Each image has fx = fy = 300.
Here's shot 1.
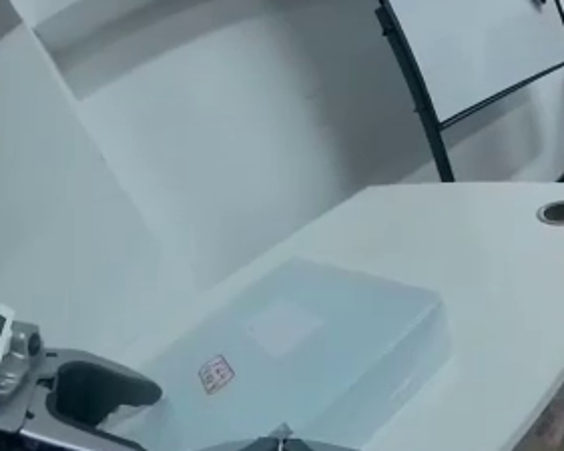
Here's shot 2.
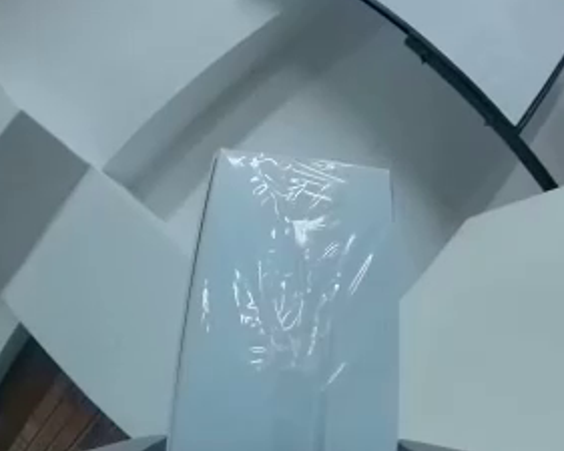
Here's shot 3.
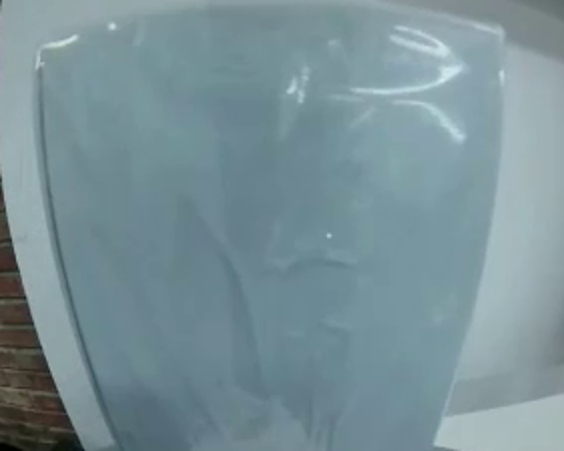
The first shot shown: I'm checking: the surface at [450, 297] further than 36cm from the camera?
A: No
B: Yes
A: No
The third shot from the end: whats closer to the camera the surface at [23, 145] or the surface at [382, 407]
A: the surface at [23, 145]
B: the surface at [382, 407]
B: the surface at [382, 407]
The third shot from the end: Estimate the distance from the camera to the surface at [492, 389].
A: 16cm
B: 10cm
A: 16cm
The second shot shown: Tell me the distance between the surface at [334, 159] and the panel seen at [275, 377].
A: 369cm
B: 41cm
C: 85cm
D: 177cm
C: 85cm
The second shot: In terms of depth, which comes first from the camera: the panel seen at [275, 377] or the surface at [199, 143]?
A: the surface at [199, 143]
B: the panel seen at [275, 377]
B: the panel seen at [275, 377]
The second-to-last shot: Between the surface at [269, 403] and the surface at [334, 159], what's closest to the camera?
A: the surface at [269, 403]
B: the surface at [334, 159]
A: the surface at [269, 403]
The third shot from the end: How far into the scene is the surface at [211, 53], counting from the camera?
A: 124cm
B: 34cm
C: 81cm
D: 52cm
C: 81cm
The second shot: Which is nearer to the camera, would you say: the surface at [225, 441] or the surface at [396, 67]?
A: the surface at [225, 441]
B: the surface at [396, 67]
A: the surface at [225, 441]
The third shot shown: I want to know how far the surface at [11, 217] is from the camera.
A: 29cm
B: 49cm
A: 29cm
